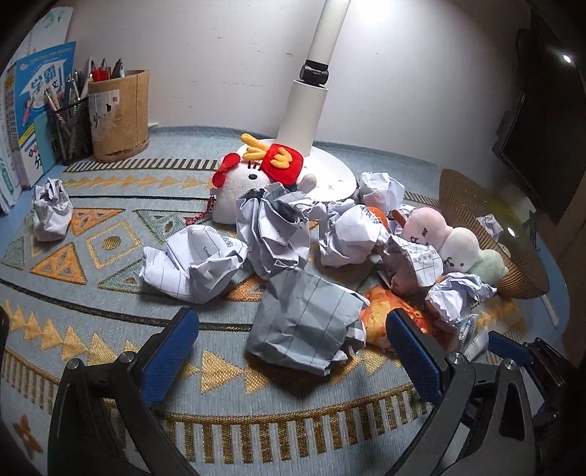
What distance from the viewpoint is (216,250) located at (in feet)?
0.437

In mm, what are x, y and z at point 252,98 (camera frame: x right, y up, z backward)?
(-57, 222, -287)

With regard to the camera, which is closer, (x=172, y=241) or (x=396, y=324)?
(x=396, y=324)

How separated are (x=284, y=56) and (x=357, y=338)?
35.0 centimetres

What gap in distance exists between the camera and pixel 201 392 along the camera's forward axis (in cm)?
10.1

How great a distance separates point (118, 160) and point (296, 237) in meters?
0.276

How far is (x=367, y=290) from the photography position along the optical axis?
17.0cm

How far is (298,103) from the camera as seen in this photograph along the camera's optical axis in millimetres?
236

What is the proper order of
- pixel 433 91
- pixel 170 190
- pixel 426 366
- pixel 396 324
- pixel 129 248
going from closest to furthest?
1. pixel 426 366
2. pixel 396 324
3. pixel 129 248
4. pixel 170 190
5. pixel 433 91

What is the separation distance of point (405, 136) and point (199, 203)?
0.377 metres

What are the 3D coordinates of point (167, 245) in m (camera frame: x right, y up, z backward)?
(-0.088, 0.000, -0.143)

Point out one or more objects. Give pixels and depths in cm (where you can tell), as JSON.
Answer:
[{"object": "white lamp", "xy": [311, 110], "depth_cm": 24.2}, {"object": "white plush", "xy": [253, 179], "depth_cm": 17.1}, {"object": "blue-grey woven mat", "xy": [110, 256], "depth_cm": 14.1}, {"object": "orange packet", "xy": [381, 319]}, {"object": "crumpled grey paper", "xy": [306, 330], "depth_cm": 10.2}, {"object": "mesh holder", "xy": [71, 128]}]

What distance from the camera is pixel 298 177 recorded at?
18.8 cm

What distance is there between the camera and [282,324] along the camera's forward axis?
10.6 cm

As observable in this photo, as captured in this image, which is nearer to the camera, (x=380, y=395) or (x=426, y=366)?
(x=426, y=366)

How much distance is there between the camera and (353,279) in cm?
18.7

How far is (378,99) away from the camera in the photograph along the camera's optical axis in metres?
0.298

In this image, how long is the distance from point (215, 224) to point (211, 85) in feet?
0.771
